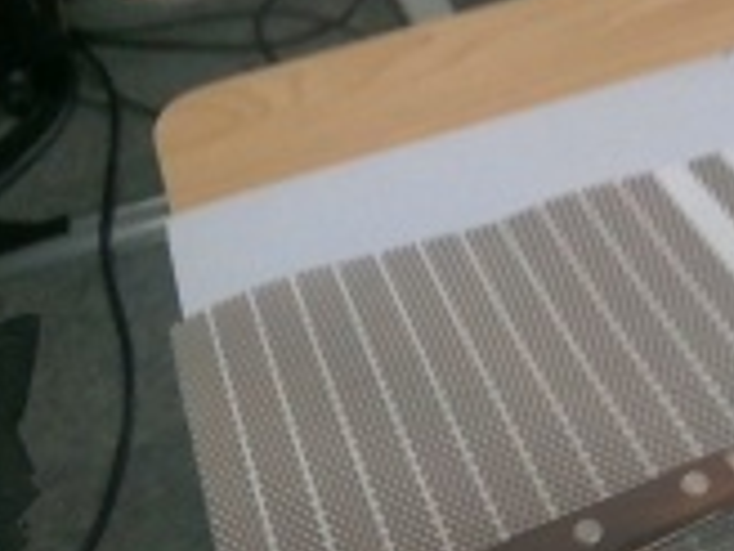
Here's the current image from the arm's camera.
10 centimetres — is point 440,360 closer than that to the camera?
nope
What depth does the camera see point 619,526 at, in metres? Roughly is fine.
0.21 metres
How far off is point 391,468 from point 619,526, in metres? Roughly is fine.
0.06 metres
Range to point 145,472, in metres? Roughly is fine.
0.99 metres
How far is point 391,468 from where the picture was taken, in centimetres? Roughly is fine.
23 centimetres
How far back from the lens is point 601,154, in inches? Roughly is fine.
12 inches
